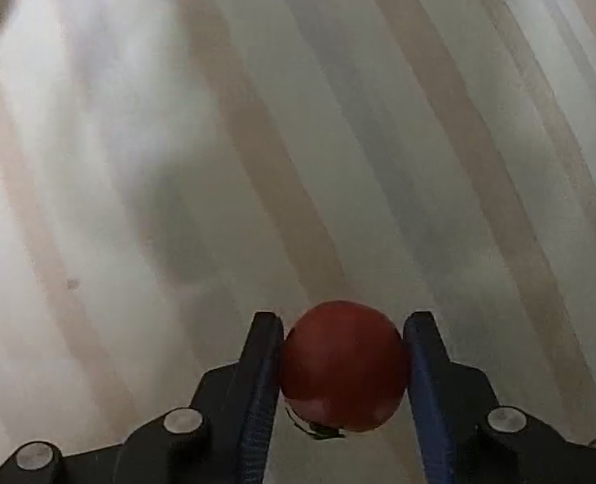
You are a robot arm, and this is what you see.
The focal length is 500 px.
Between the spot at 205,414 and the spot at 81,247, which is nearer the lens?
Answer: the spot at 205,414
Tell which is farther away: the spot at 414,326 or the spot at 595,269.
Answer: the spot at 595,269
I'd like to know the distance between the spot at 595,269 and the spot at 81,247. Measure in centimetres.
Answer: 17.9 centimeters
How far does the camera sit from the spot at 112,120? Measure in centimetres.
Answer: 14.9 centimeters
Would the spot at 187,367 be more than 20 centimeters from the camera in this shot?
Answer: no
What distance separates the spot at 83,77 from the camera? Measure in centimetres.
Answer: 14.8 centimeters
